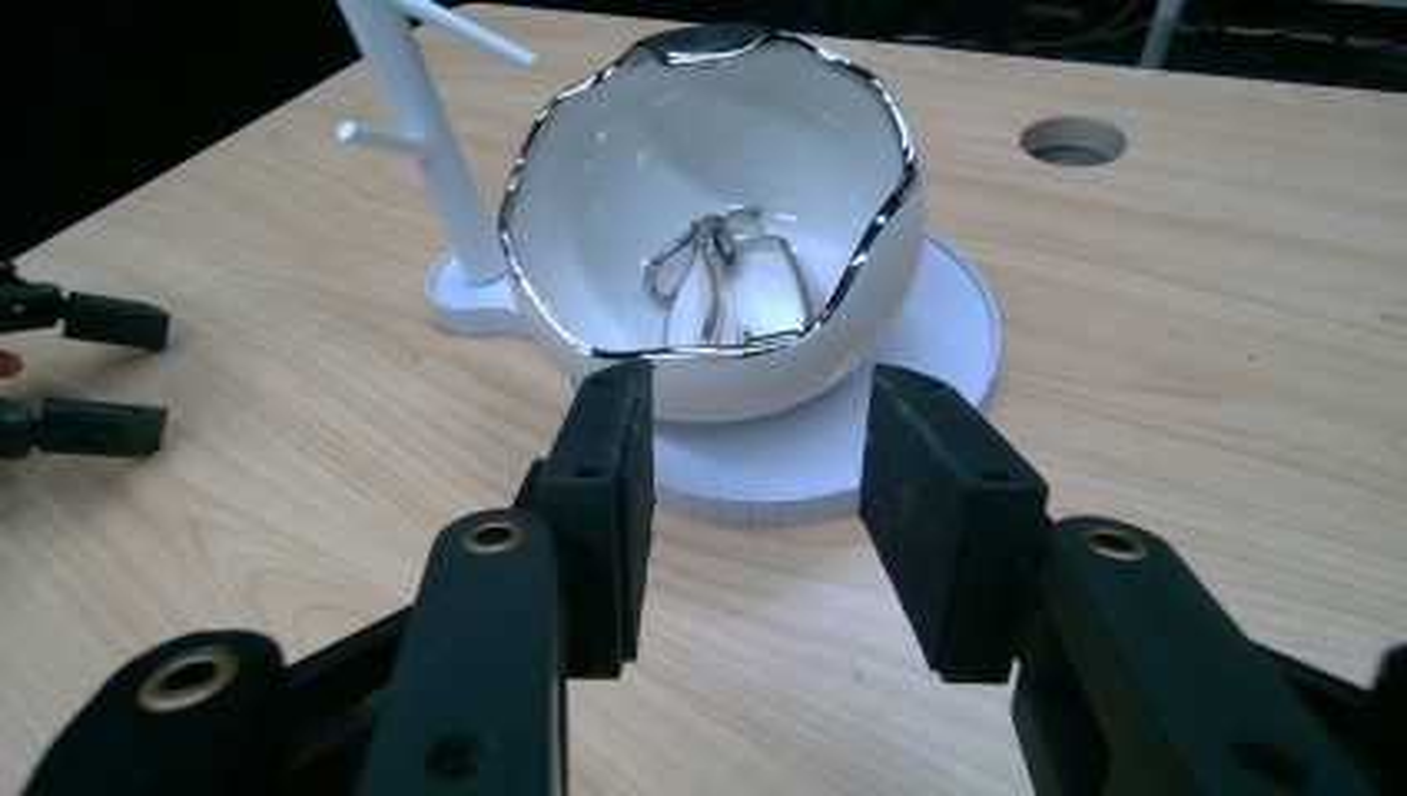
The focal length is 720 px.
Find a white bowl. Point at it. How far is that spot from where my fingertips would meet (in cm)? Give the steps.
Where the fingertips would meet: at (758, 453), depth ≈ 11.2 cm
White bowl: at (731, 121), depth ≈ 27.4 cm
Ahead = object depth - fingertip depth = 27.4 - 11.2 = 16.2 cm
Right of the fingertips ≈ 0.3 cm
Down from the fingertips ≈ -11.5 cm
Total distance = √(ahead² + right² + down²) = √(16.2² + 0.3² + (-11.5)²) = 19.9 cm
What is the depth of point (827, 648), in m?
0.211
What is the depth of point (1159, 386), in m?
0.256
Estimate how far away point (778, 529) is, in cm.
24.0
